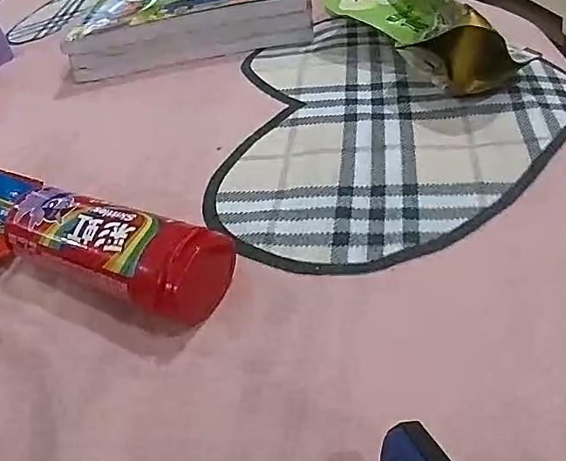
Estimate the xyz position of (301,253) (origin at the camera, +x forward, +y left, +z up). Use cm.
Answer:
(18.6, -0.6, -0.8)

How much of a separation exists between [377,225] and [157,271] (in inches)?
3.11

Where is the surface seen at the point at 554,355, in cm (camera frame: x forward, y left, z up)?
(13.9, -8.0, -3.4)

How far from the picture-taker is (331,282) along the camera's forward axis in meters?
0.175

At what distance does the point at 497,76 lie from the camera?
22.1 centimetres

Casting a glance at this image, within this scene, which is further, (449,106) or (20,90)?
(20,90)

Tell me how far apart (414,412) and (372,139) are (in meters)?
0.123

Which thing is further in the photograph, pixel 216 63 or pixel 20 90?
pixel 20 90

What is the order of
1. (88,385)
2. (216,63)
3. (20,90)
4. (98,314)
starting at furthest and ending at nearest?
(20,90) → (216,63) → (98,314) → (88,385)

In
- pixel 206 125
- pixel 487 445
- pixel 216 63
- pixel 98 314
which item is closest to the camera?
pixel 487 445

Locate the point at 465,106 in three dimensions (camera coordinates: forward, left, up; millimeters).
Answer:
(227, -83, 55)

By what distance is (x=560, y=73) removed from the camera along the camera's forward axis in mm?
237

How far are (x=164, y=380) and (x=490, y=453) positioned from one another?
0.098 meters

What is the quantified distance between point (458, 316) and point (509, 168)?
2.85 inches

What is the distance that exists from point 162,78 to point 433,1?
0.161 metres

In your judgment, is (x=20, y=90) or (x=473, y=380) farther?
(x=20, y=90)

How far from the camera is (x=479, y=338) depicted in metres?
0.150

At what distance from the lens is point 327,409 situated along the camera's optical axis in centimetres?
14.2

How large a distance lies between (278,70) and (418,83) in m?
0.076

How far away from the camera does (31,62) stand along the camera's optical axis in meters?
0.382

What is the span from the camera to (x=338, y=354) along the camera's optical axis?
0.506ft

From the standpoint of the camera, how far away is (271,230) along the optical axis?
196 mm

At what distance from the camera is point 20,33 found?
45.5 cm
